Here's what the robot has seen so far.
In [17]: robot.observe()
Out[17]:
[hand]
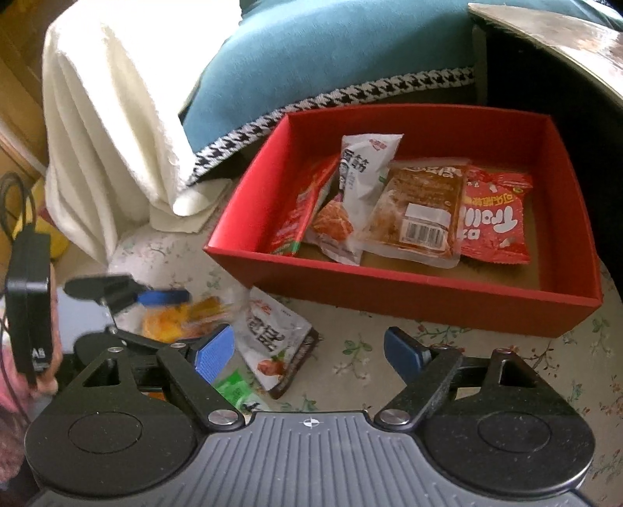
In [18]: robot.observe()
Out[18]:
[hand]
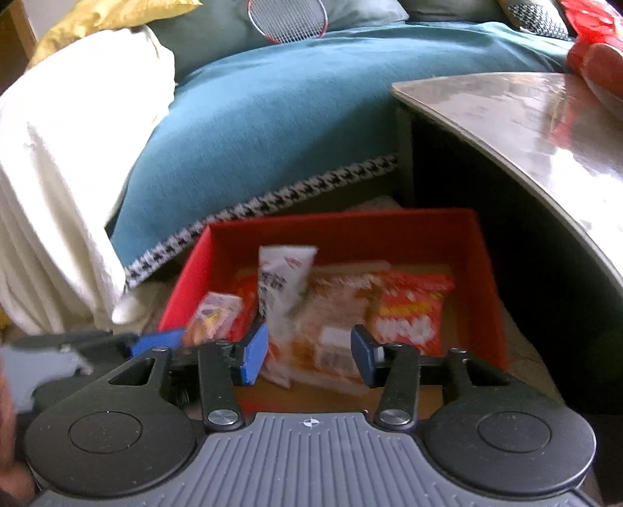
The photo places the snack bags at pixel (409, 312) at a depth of two hundred forty-five millimetres.
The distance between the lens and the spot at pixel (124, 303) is three hundred twenty-five millimetres.
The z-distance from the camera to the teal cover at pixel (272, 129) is two hundred eighty-one millimetres.
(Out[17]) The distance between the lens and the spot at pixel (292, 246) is two hundred thirty millimetres.
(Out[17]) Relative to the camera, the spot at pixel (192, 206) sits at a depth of three hundred forty-eight millimetres.
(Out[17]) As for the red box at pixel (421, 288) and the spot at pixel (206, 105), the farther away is the spot at pixel (206, 105).
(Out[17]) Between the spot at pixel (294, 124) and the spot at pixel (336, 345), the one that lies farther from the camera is the spot at pixel (294, 124).
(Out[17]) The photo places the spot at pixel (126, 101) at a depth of two hundred forty-three millimetres.
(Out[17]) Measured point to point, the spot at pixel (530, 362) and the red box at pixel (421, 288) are one hundred seventeen millimetres apart.
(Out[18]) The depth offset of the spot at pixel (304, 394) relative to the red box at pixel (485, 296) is thirty-seven millimetres.
